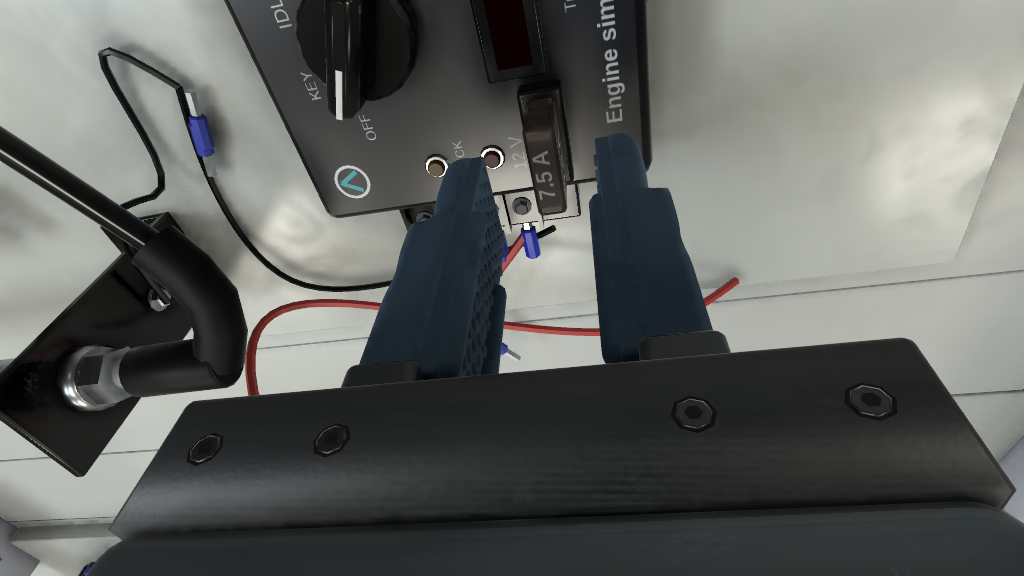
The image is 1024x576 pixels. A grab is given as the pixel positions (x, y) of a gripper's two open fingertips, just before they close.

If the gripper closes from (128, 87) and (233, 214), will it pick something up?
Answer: No

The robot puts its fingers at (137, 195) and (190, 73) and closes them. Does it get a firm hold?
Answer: Yes

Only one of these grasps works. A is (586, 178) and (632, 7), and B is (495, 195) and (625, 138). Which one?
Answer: B

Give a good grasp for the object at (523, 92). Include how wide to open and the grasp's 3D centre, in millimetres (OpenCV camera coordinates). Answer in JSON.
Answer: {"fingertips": [[498, 147], [600, 126]], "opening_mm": 33, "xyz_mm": [12, -49, 176]}

